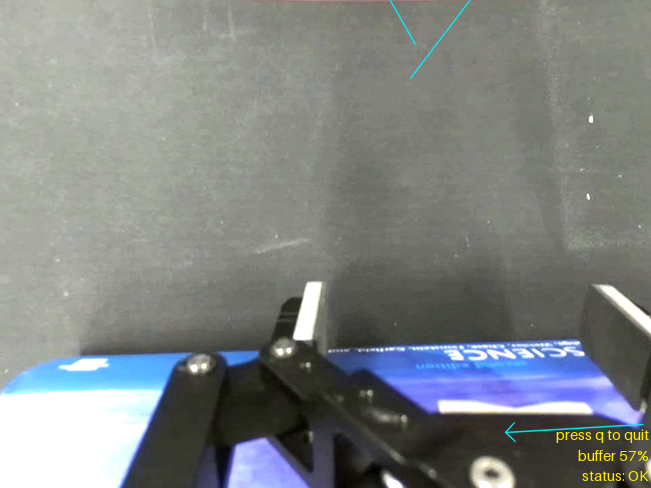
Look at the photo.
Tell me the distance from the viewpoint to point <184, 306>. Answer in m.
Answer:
0.182 m.
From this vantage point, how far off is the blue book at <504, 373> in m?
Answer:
0.152 m.
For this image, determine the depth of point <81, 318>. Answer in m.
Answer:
0.181 m.
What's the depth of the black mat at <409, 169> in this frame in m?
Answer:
0.184 m.
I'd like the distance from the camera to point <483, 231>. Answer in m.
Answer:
0.183 m.
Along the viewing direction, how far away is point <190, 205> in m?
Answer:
0.182 m.
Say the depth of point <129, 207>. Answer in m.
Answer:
0.182 m.
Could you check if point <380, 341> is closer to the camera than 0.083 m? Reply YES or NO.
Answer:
NO.
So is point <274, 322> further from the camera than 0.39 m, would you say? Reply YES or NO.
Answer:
NO.
